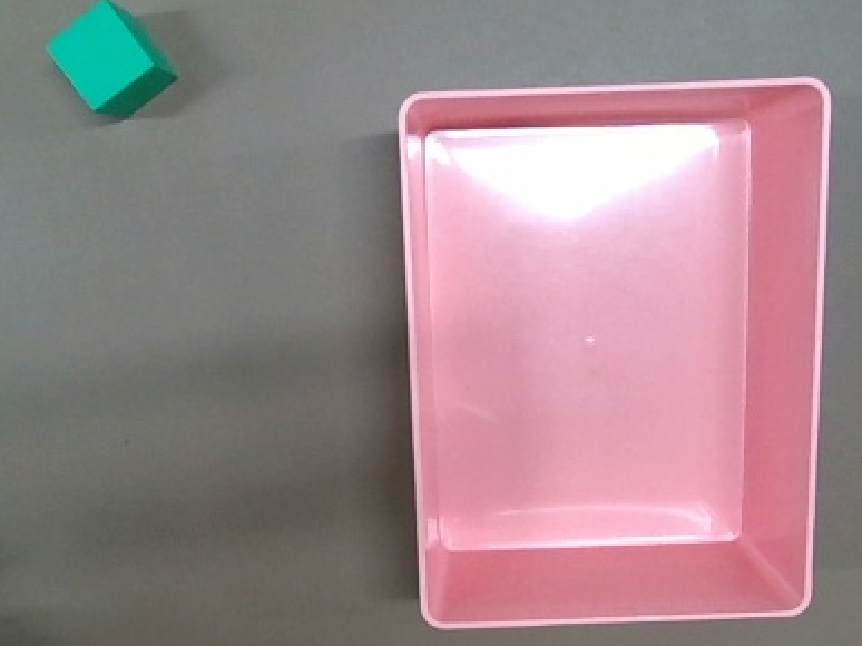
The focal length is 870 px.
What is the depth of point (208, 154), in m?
0.580
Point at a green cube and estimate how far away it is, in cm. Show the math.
Position in the image: (108, 54)
Opposite edges: (77, 87), (145, 34)
Size in the image = √((145 - 77)² + (87 - 34)²) = 86 px
Real size ≈ 5.3 cm
Depth = focal length · real size / size in the image = 870 · 5.3 / 86 = 53.6 cm
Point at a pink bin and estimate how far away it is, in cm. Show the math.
Position in the image: (618, 243)
Opposite edges: (410, 361), (818, 346)
Size in the image = √((818 - 410)² + (361 - 346)²) = 408 px
Real size ≈ 25.4 cm
Depth = focal length · real size / size in the image = 870 · 25.4 / 408 = 54.2 cm
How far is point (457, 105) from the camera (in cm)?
50.2
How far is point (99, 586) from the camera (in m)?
0.641
